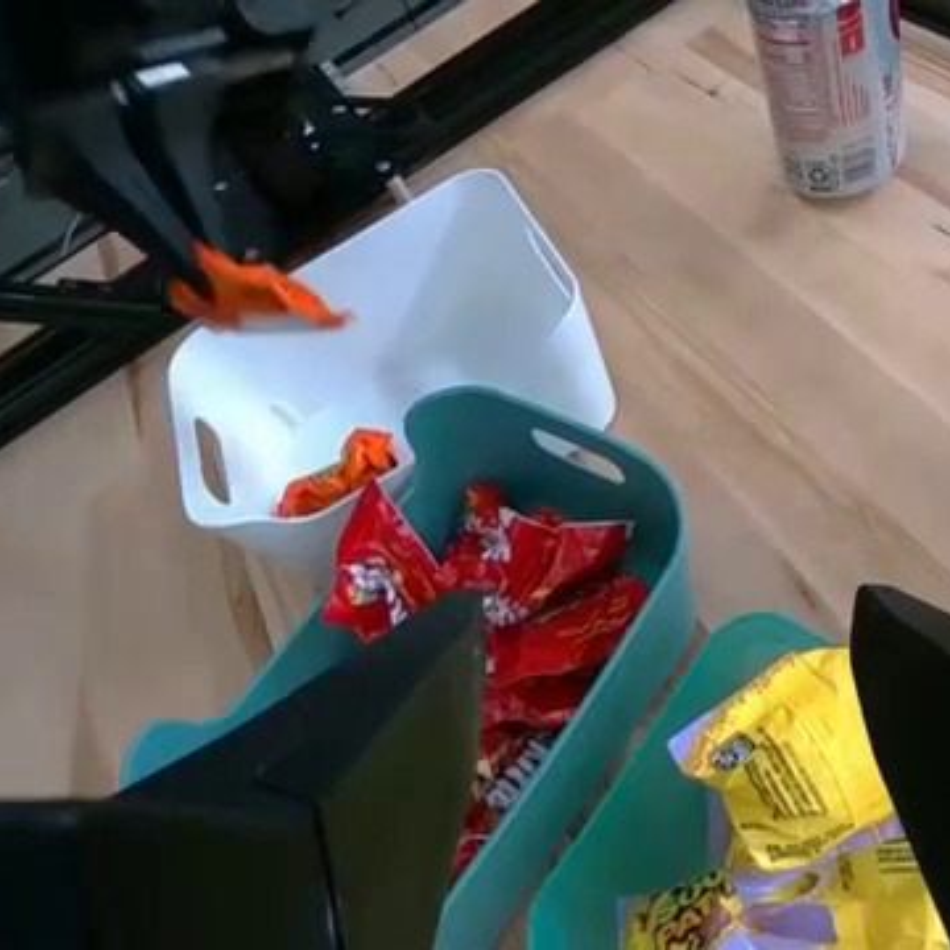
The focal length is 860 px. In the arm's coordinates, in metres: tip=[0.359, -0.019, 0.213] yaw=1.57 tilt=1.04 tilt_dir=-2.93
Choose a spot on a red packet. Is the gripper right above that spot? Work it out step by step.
Red packet: at (386, 584)
Going straight down, the gripper lands at: (860, 901)
Gap right in the picture ~ -0.157 m
Gap up in the picture ~ 0.117 m
Picture right, in the arm's axes = (cos(yaw), sin(yaw)) = (cos(1.57), sin(1.57)) = (0.001, 1.000)
Picture up, in the arm's axes = (-sin(yaw), cos(yaw)) = (-1.000, 0.001)
Move = gap right * picture right + gap up * picture up = -0.157 * (0.001, 1.000) + 0.117 * (-1.000, 0.001) = (-0.117, -0.157) m
Target = tip + move = (0.359, -0.019) + (-0.117, -0.157) = (0.242, -0.176) m
Length of the move = sqrt((-0.117)**2 + (-0.157)**2) = 0.196 m
Lined up (within 0.02 m)? 0.196 >= 0.02, so no
